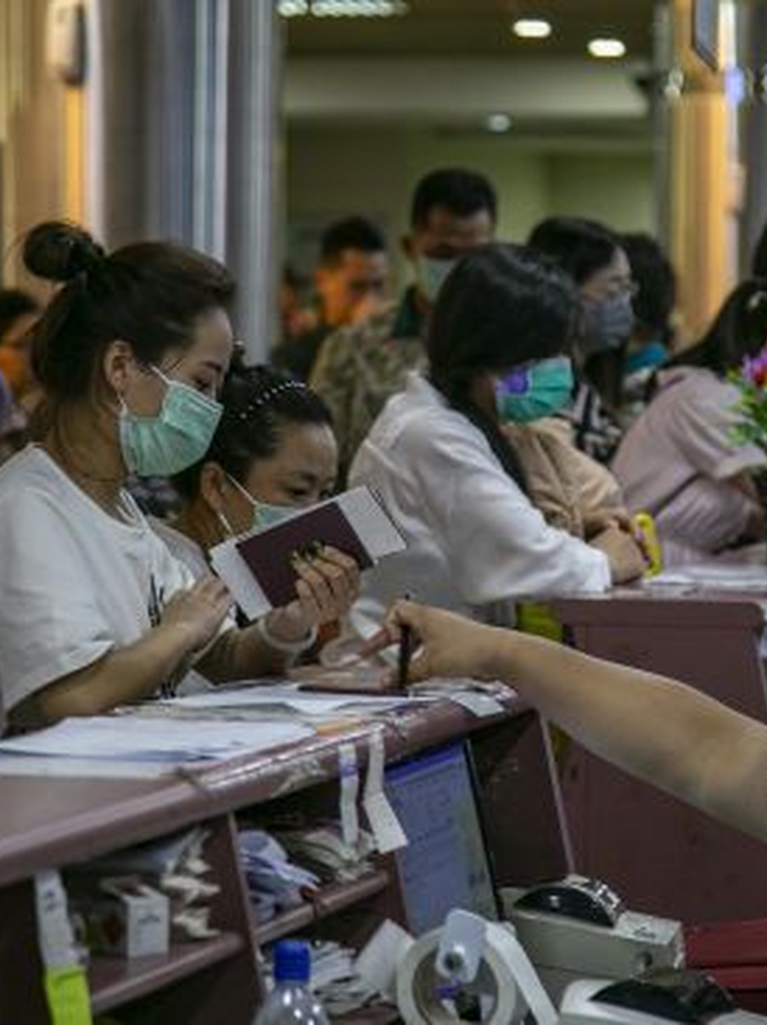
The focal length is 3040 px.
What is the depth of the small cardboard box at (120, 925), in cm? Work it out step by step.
Edges: (80, 915), (170, 915)
Real span: about 9.8 cm
Span in the image = 170 - 80 = 90 px
Depth = focal length * real span / span in the image = 3040 * 9.8 / 90 = 331.0 cm
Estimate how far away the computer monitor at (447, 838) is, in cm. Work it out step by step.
Edges: (409, 757), (440, 923)
Real span: about 22.9 cm
Span in the image = sqrt((440 - 409)^2 + (923 - 757)^2) = 169 px
Depth = focal length * real span / span in the image = 3040 * 22.9 / 169 = 411.9 cm
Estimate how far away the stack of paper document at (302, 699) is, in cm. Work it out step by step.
Edges: (173, 697), (427, 703)
Real span: about 33.7 cm
Span in the image = sqrt((427 - 173)^2 + (703 - 697)^2) = 254 px
Depth = focal length * real span / span in the image = 3040 * 33.7 / 254 = 403.3 cm
